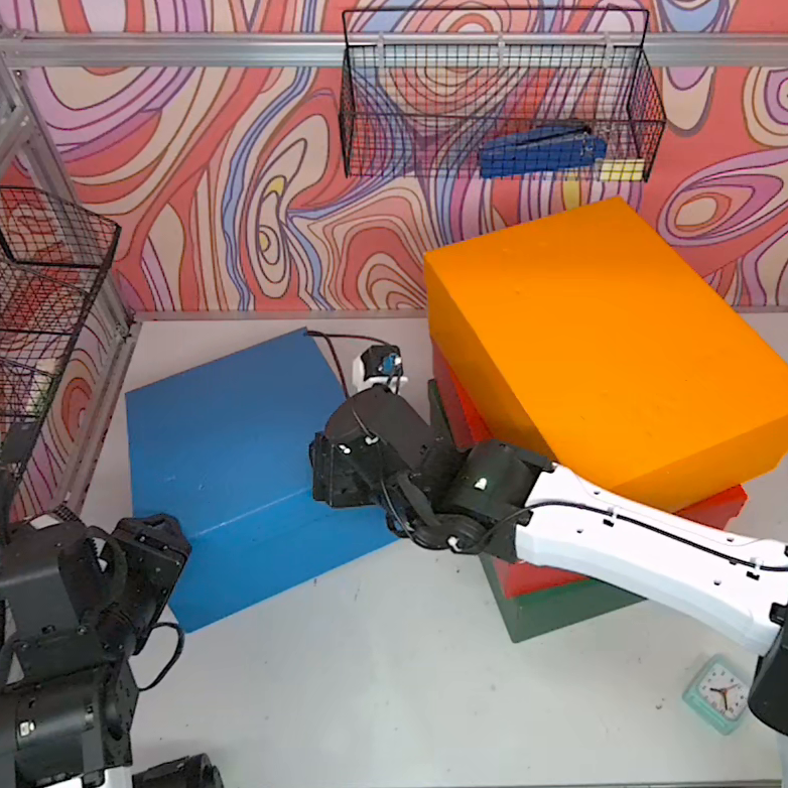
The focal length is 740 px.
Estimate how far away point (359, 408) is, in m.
0.59
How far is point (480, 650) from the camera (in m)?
0.88
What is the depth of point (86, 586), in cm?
51.9
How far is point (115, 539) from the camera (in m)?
0.61
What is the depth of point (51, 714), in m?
0.46
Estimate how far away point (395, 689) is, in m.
0.85
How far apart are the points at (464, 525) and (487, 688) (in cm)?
40.7
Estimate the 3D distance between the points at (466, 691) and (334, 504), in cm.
33.1
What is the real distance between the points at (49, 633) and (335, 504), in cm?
24.6
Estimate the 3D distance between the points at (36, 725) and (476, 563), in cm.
29.5
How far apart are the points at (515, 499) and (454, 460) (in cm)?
6.8
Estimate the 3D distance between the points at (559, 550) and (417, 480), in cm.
11.8
